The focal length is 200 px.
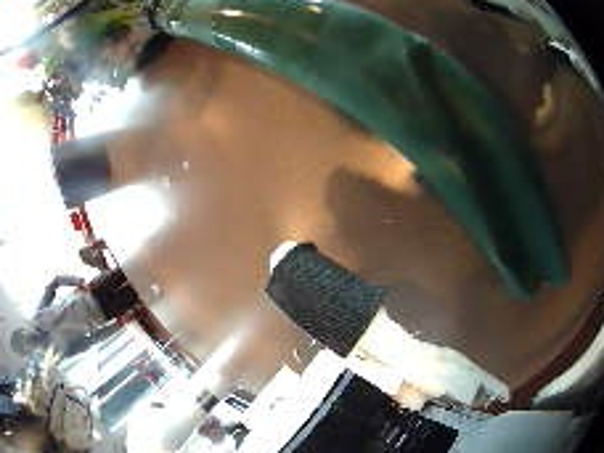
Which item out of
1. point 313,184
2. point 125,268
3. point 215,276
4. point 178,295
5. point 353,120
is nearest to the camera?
point 353,120

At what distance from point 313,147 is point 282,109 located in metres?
0.027

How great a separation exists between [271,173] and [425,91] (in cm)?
8.7

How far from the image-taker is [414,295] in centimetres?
10.4

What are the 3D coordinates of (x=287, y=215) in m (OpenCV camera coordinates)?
(-0.009, -0.007, 0.121)

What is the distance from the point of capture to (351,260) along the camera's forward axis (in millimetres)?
114

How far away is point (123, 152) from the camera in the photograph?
19.0 cm

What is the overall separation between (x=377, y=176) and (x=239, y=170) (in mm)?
83

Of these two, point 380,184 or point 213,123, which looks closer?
point 380,184

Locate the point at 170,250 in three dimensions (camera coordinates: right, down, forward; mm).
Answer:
(-162, 28, 214)

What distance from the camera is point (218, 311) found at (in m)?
0.213

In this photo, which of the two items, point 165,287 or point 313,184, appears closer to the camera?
point 313,184

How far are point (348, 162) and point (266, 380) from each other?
296mm

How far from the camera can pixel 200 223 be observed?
0.164 meters

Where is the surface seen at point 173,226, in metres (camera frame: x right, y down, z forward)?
(-0.139, -0.002, 0.189)

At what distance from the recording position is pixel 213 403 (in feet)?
1.079

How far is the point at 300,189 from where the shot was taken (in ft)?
0.366

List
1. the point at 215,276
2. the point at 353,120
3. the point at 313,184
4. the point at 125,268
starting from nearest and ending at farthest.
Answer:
1. the point at 353,120
2. the point at 313,184
3. the point at 215,276
4. the point at 125,268

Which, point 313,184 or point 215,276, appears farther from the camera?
point 215,276

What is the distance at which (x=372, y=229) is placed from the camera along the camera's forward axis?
4.04 inches

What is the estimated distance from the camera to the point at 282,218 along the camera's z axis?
0.124 m

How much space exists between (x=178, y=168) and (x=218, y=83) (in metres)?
0.082

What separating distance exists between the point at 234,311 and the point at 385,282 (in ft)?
0.521
